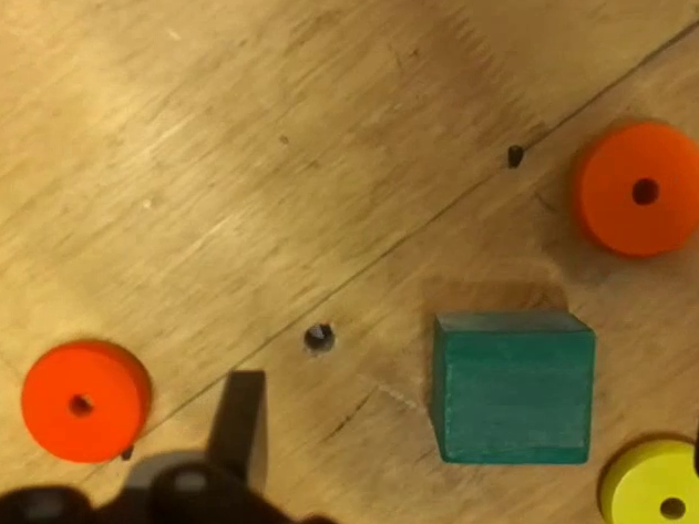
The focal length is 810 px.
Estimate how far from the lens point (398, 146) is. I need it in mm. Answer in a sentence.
It's about 234 mm away.
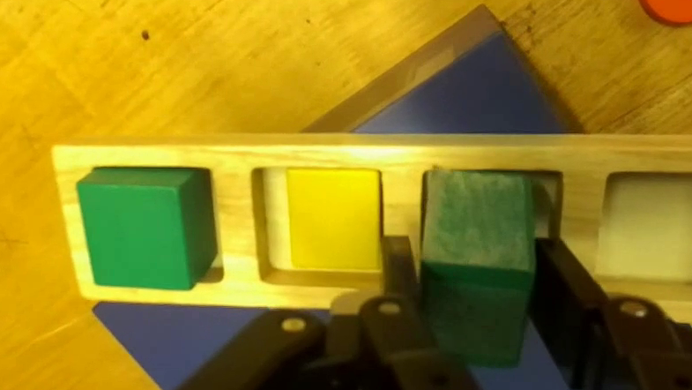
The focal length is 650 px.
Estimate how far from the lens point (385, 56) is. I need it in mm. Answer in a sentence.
It's about 307 mm away.
